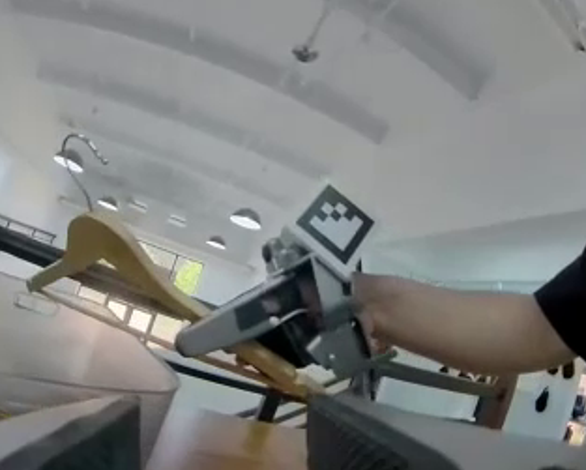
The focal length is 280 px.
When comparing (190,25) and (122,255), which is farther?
(190,25)

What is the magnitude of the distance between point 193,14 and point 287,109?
169.7 cm

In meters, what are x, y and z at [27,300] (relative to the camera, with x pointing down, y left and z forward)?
(0.107, 0.446, 0.337)

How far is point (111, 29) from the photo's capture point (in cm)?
253.9

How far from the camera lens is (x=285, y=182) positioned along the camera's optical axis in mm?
5341

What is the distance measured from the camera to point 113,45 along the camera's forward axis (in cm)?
294.9

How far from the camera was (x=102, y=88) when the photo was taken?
369.9cm

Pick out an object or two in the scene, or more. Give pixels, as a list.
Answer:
- hanger (113, 253)
- container (27, 356)

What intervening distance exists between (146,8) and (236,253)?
5133 millimetres

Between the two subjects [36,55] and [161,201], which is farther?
[161,201]

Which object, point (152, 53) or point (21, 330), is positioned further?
point (152, 53)

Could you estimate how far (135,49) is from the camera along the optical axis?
9.959 ft

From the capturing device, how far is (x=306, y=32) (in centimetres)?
266.2

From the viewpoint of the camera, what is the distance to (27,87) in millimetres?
3155

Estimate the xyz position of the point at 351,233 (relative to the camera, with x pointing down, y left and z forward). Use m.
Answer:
(-0.002, -0.049, 0.242)

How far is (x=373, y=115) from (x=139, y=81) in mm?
3359

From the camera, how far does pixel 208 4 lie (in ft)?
8.003

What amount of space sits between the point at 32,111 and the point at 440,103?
6293 mm
